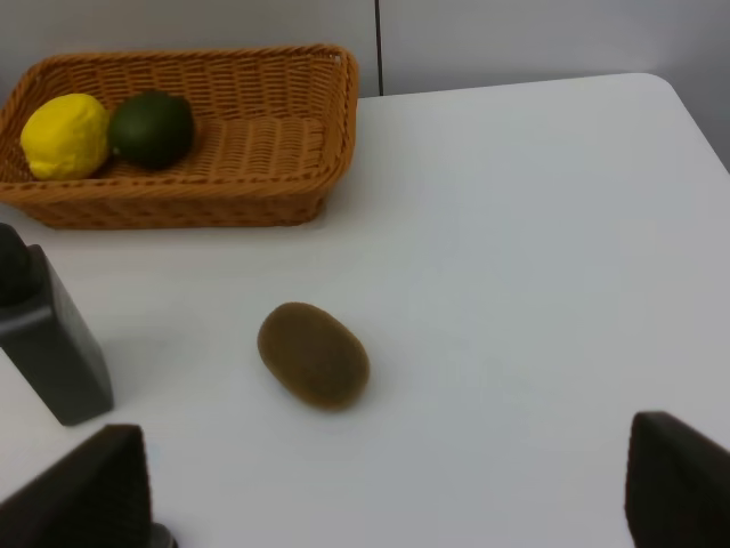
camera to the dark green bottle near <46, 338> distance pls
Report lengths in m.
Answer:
about 0.382 metres
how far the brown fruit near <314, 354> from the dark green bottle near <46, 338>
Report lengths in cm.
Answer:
about 15.1 centimetres
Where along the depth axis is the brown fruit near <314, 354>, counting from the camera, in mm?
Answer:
about 426 millimetres
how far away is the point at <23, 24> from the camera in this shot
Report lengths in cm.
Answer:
about 67.6 centimetres
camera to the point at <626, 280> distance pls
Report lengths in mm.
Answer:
about 502 millimetres
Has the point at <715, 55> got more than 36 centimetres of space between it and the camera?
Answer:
yes
